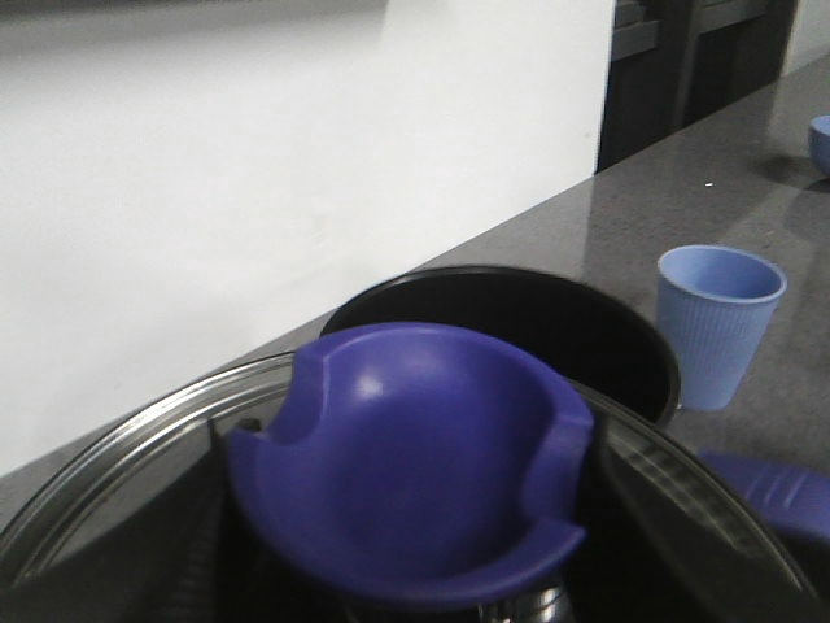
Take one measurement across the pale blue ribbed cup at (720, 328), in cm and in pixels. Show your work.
True size ≈ 12.0 cm
Opposite edges: (719, 408), (722, 247)
Apparent size = sqrt((722 - 719)^2 + (408 - 247)^2) = 161 px
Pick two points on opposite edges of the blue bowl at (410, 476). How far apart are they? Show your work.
True size ≈ 5.1 cm
Opposite edges: (230, 451), (578, 480)
Apparent size = sqrt((578 - 230)^2 + (480 - 451)^2) = 349 px
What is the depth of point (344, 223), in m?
0.559
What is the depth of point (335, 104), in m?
0.506
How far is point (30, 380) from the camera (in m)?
0.416
